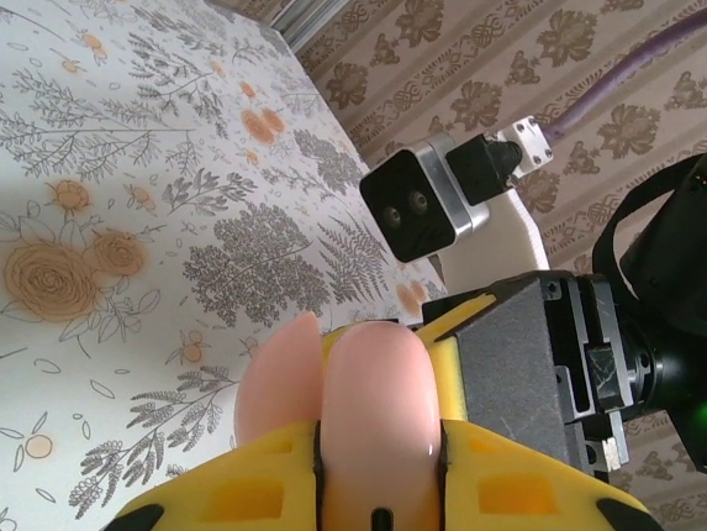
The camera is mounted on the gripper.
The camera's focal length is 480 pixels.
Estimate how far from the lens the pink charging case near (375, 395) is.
7.6 cm.
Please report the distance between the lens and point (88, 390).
21.5 cm.
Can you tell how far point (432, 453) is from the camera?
7.4 cm.
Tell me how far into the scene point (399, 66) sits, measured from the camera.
68.4 cm.
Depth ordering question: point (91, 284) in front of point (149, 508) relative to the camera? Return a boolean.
False
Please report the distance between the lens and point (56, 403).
20.2 cm.
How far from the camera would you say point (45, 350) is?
21.0 cm.
